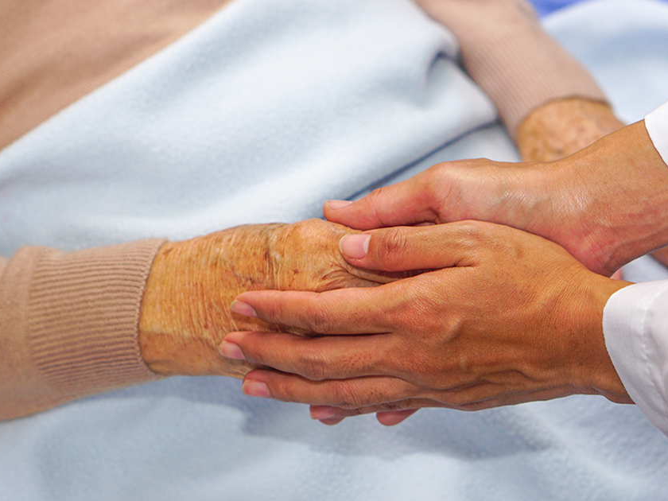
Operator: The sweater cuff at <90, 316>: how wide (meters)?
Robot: About 0.072 m.
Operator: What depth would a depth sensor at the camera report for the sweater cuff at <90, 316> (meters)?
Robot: About 0.322 m.
